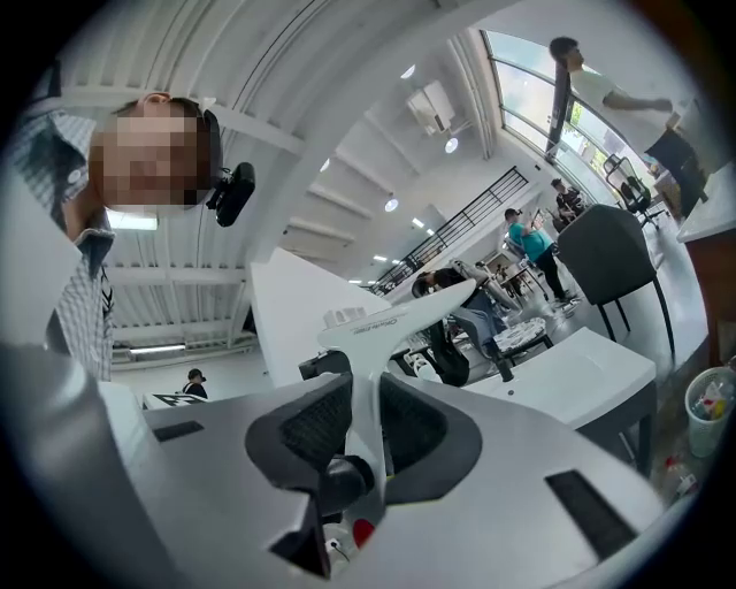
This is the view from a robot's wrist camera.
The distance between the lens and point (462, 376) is 41 in.
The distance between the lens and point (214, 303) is 94 in.
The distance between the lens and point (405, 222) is 236 in.
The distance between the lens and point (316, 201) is 195 in.
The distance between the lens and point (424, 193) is 214 in.
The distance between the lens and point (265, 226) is 63 in.
